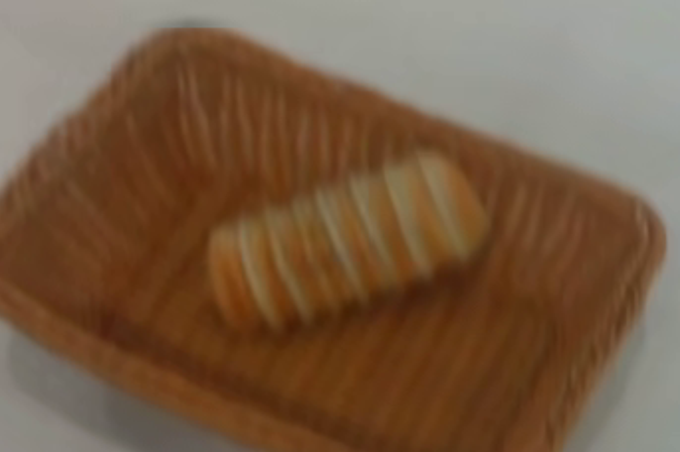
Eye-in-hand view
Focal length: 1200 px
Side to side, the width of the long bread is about 0.063 m.
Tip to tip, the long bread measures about 0.141 m.
